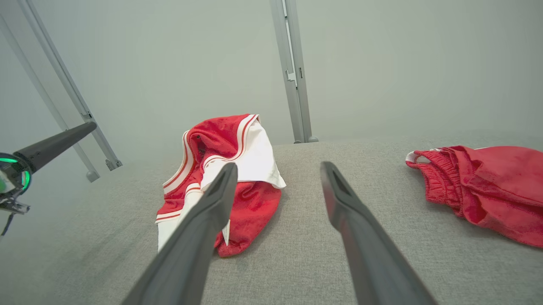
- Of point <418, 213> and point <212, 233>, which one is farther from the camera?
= point <418, 213>
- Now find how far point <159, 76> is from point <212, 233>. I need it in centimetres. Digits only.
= 94
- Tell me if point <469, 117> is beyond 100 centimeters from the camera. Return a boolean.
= false
